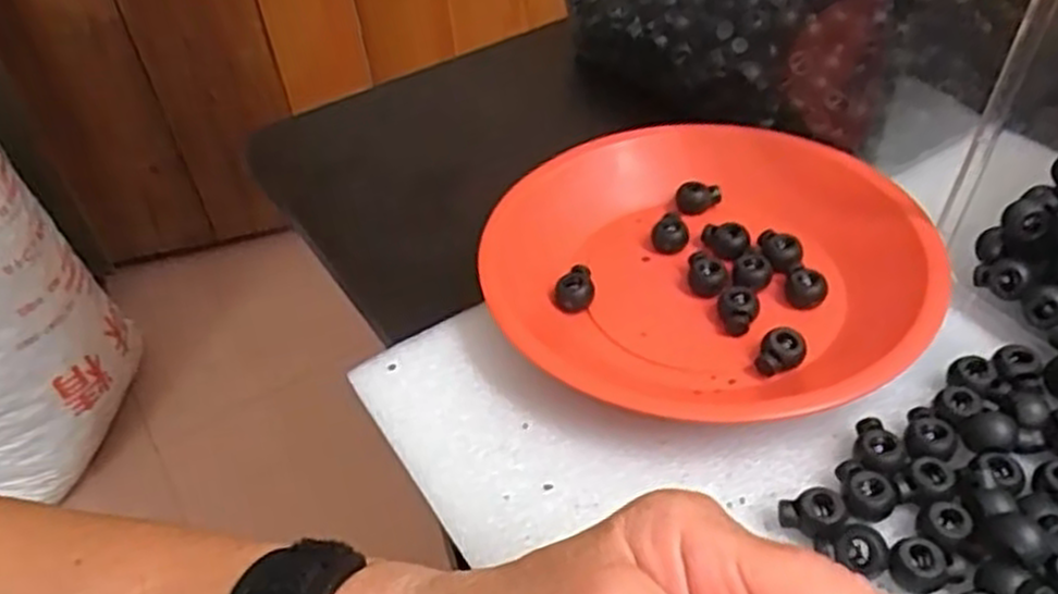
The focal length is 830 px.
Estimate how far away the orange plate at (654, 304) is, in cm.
38.7
